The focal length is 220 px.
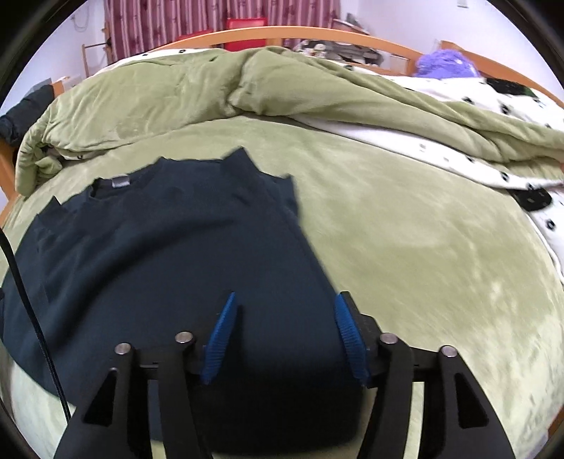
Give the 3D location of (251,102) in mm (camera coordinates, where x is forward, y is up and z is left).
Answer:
(392, 294, 74)

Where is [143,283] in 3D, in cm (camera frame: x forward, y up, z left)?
(14.8, -3.5, 11.7)

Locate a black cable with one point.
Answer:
(32,318)

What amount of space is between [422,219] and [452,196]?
0.350 feet

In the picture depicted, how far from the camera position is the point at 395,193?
10.03 inches

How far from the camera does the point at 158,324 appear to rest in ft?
0.423

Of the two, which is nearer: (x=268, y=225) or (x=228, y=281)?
(x=228, y=281)

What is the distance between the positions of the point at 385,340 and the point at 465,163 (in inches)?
17.11

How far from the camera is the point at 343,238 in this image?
20.7 centimetres

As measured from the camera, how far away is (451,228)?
8.57 inches

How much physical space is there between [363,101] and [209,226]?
334mm

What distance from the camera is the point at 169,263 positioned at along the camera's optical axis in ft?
0.531

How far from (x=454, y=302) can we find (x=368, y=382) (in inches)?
6.45

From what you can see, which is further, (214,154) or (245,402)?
(214,154)

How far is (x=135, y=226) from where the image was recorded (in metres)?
0.180

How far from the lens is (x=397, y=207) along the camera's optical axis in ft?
0.779

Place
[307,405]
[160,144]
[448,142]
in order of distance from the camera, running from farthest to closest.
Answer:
[160,144], [448,142], [307,405]

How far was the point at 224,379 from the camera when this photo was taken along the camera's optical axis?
0.106 m
